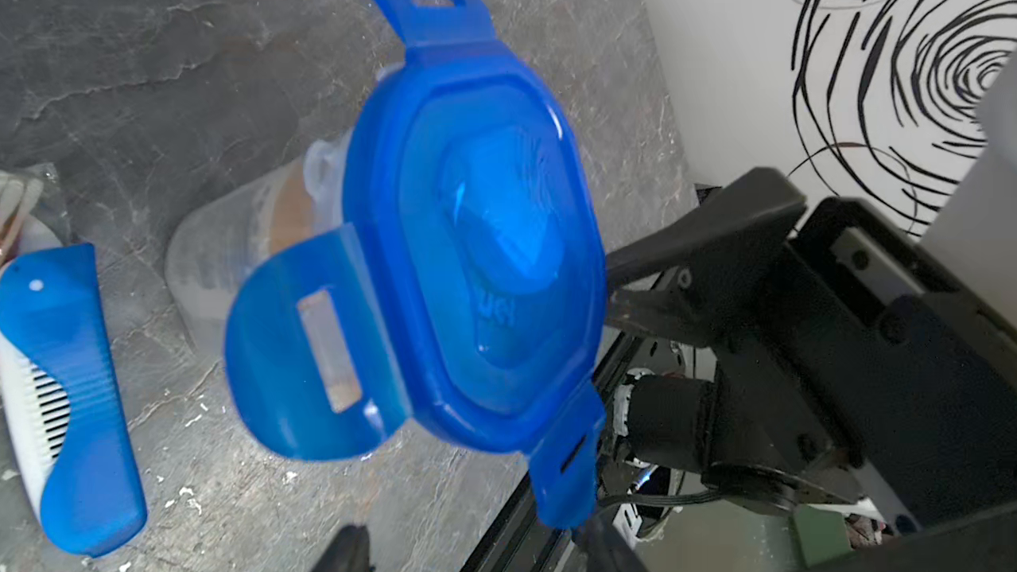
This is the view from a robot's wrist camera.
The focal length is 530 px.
Lengthwise, the blue folding comb comes in at around 9.6 cm.
Between the blue four-tab lid and the blue folding comb, the greater distance from the camera belongs to the blue folding comb.
Measured point to point, the blue folding comb seen at (63, 406) and the blue four-tab lid seen at (466, 165) are 15.9 cm apart.
